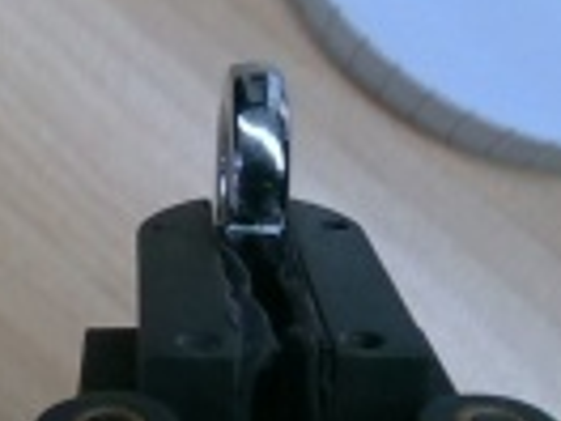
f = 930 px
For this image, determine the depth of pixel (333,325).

8.3 centimetres.

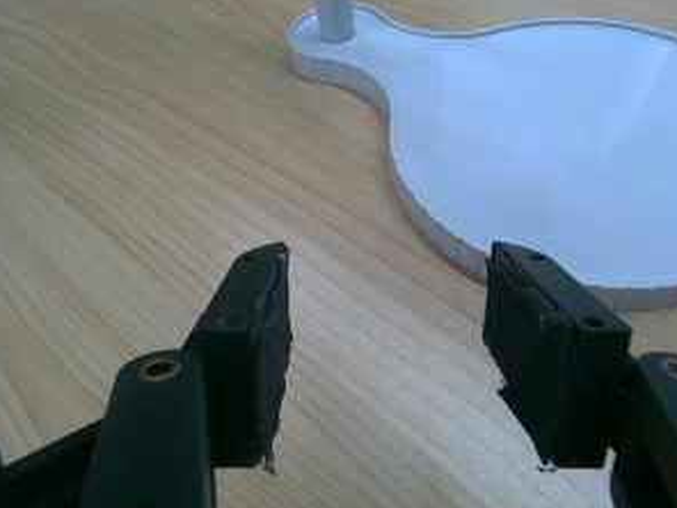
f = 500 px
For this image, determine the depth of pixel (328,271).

20.5 centimetres.

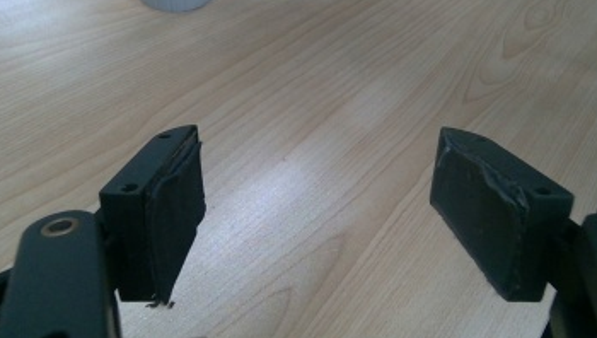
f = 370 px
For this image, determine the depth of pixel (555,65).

29.5 centimetres.

